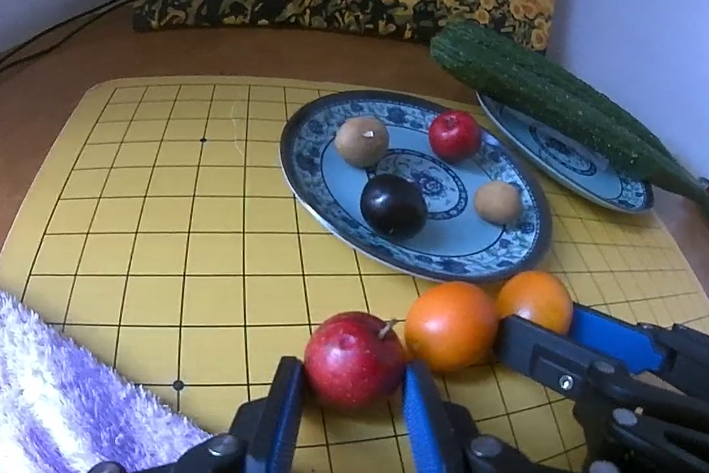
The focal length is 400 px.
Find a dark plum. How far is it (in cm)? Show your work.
Location: (393, 207)
Edges: (360, 197), (427, 216)
Span in the image = √((427 - 360)² + (216 - 197)²) = 70 px
True span ≈ 2.9 cm
Depth = focal length × true span / span in the image = 400 × 2.9 / 70 = 16.6 cm
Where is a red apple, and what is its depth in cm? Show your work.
Location: (355, 361)
Edges: (311, 385), (396, 335)
Span in the image = √((396 - 311)² + (385 - 335)²) = 99 px
True span ≈ 2.9 cm
Depth = focal length × true span / span in the image = 400 × 2.9 / 99 = 11.7 cm
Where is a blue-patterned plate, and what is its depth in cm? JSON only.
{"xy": [522, 247], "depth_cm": 18.3}
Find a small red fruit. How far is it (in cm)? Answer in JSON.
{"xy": [454, 135], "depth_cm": 20.3}
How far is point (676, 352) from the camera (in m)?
0.12
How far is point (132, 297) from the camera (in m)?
0.13
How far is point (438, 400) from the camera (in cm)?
9.6
